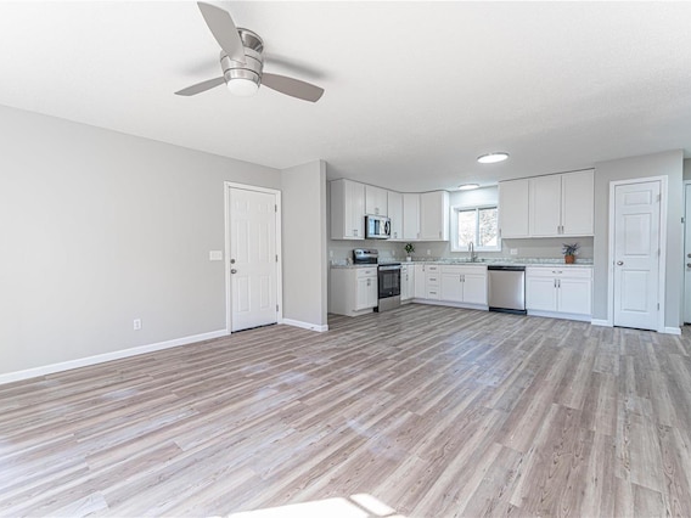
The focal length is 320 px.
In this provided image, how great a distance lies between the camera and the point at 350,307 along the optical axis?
18.9 ft

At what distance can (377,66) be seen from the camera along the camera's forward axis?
91.6 inches

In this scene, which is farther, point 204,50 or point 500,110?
point 500,110

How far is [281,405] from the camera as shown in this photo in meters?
2.45

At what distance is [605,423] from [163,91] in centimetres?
411

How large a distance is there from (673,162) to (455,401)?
4605 millimetres

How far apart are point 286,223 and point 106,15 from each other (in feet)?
11.3

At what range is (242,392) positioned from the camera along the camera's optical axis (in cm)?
267

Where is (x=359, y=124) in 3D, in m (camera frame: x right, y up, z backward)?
(0.14, 1.40, -3.38)

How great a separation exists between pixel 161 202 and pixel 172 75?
1786 millimetres

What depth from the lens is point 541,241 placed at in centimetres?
615

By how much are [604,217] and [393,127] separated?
372 centimetres

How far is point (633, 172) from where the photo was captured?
15.3 ft

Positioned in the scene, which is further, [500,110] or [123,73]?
[500,110]

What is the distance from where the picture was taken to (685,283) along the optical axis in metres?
4.91

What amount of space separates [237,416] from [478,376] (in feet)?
6.97

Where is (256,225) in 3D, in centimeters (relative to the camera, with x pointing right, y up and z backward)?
(-134, 50, -482)

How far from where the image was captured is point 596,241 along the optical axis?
5006 mm

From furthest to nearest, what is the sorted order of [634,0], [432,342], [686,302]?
[686,302] > [432,342] > [634,0]

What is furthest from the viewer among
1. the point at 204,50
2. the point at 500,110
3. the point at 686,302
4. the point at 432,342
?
the point at 686,302

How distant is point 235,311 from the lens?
459 centimetres

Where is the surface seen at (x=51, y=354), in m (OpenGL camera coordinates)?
(-2.85, -0.92, -3.07)

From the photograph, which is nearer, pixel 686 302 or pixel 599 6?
pixel 599 6
